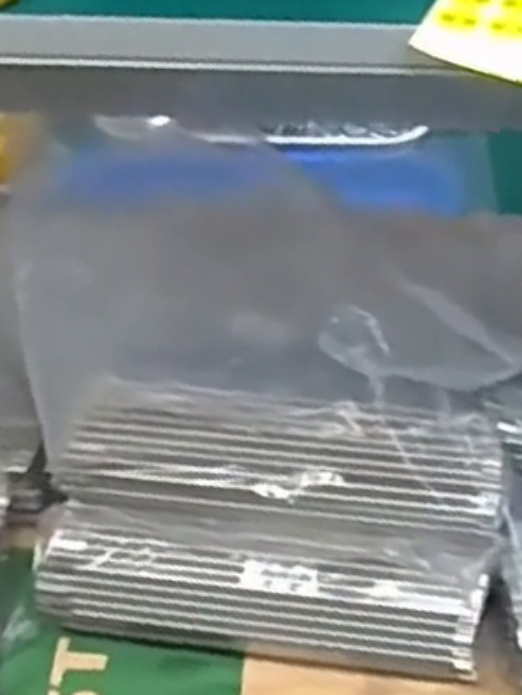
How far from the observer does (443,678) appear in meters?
0.729

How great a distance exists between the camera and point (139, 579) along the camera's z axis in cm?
74.0

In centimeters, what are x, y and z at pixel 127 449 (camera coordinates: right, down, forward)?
(-8.7, 6.5, 73.1)

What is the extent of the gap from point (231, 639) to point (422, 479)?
17.0 centimetres

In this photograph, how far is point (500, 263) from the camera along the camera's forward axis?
70.1 cm

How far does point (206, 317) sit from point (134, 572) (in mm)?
185

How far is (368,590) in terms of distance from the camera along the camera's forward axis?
28.19 inches

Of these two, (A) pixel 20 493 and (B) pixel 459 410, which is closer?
(B) pixel 459 410

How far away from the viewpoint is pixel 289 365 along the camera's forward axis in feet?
2.261

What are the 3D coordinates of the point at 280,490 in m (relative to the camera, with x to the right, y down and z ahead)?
(0.012, 0.089, 0.715)

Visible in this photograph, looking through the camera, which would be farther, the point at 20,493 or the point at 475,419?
the point at 20,493

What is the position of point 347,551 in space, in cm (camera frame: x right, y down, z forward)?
(5.5, 12.8, 71.8)

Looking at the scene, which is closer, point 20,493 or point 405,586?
point 405,586

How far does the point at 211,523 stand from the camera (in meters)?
0.732

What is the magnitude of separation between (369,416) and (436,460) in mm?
50

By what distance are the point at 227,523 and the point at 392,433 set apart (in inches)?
4.79

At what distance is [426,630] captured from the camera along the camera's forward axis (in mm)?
718

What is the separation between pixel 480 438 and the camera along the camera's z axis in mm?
719

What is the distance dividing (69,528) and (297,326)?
215 mm

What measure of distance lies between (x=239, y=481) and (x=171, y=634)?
0.118m

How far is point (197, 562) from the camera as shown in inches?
28.93
